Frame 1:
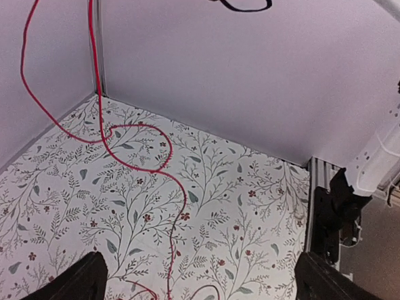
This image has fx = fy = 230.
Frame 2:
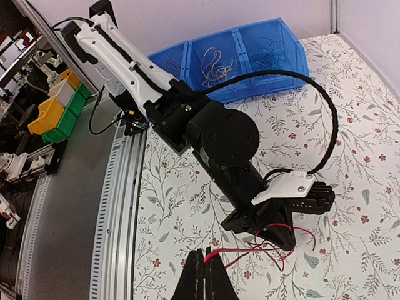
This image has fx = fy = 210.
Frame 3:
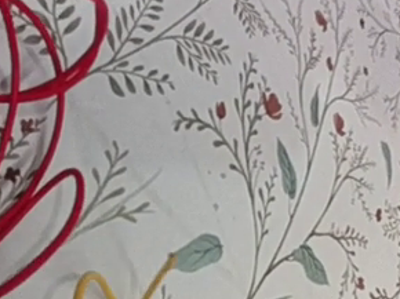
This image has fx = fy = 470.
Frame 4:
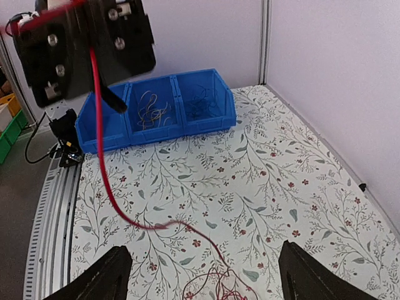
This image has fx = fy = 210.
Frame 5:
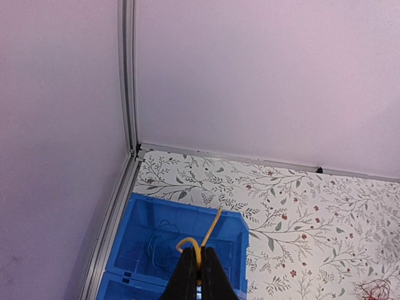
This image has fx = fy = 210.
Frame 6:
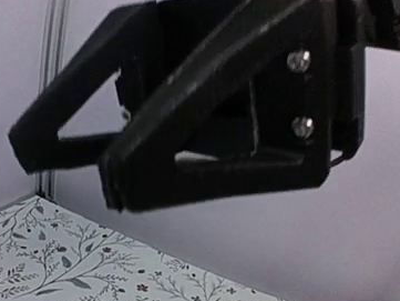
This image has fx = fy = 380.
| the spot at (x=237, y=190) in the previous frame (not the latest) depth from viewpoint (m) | 0.544 |
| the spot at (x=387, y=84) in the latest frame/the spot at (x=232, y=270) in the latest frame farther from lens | spot at (x=232, y=270) in the latest frame |
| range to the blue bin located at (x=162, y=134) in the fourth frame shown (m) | 0.583 |
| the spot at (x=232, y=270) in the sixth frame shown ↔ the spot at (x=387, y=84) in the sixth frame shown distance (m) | 0.398 |
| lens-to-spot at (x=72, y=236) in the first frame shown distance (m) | 0.368 |
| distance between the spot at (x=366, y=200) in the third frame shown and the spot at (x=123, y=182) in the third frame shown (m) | 0.152 |
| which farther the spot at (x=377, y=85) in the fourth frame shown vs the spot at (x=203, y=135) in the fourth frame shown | spot at (x=203, y=135) in the fourth frame shown |
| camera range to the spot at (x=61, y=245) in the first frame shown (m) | 0.349 |
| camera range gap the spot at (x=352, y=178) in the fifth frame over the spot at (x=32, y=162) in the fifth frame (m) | 0.424 |
